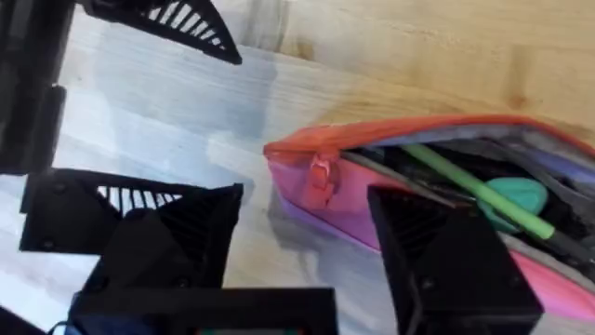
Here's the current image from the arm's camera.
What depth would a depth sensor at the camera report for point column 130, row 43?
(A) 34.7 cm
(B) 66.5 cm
A
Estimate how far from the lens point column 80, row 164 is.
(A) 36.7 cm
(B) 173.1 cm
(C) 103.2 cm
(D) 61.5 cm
A
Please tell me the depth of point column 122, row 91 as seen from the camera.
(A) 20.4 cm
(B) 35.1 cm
B
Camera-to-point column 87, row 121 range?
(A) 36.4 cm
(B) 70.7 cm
A
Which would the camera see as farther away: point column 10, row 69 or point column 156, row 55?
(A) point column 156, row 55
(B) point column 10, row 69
A
